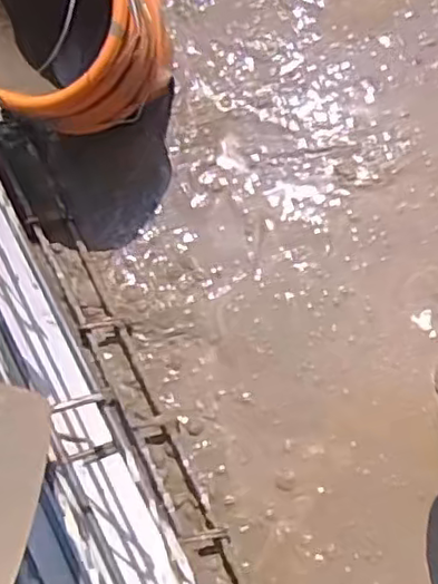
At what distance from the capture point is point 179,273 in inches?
41.58

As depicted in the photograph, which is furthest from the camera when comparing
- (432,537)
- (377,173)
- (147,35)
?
(377,173)

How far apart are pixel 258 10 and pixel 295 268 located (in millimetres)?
448

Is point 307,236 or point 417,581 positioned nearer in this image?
point 417,581

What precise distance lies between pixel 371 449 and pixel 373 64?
615mm

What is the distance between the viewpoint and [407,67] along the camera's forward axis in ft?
3.71

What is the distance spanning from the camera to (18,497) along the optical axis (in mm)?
412

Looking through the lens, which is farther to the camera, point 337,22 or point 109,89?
point 337,22

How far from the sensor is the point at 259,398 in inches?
39.81

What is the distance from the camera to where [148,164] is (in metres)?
1.10

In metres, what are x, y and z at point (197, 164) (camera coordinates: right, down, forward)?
(-0.031, -0.198, 1.098)

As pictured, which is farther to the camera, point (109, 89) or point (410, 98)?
point (410, 98)

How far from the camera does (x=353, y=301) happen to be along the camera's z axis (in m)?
1.03

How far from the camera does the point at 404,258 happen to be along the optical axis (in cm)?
104.8

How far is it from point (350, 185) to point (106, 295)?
0.41 metres

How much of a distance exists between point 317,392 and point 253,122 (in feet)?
1.44

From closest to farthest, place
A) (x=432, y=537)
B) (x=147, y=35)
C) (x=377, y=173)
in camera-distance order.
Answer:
(x=147, y=35)
(x=432, y=537)
(x=377, y=173)

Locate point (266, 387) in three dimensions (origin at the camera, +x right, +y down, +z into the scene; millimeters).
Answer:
(71, 141, 1015)

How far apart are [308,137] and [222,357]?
37.4 cm

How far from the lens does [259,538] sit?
96.1 cm

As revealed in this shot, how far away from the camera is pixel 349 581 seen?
3.101ft

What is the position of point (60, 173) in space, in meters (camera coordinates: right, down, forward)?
(-0.242, -0.182, 1.100)

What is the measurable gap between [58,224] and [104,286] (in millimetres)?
113
